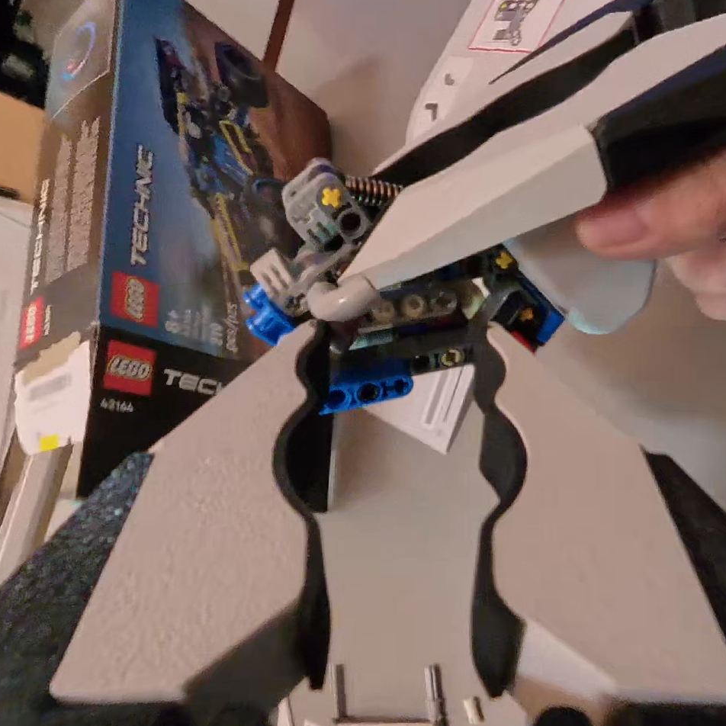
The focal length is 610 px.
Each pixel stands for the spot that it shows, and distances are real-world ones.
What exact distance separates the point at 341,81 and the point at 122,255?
0.739ft

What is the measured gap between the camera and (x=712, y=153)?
5.04 inches

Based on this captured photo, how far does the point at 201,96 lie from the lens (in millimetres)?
326

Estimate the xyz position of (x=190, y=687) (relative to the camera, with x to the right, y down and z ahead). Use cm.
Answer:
(-1.7, 3.4, 6.3)

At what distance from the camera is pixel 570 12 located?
1.014 feet

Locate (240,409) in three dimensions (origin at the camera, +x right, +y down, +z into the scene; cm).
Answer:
(-2.0, 0.8, 10.6)

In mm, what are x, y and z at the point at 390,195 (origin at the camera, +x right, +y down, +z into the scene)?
(8, -41, 153)

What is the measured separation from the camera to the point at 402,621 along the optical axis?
0.293 m

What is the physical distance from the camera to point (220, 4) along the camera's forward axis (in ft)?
1.800

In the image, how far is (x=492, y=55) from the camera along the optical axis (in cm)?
33.1

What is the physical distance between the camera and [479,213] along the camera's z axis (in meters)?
0.131

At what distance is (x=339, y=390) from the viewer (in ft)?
0.495

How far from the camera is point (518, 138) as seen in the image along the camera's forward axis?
0.435 ft
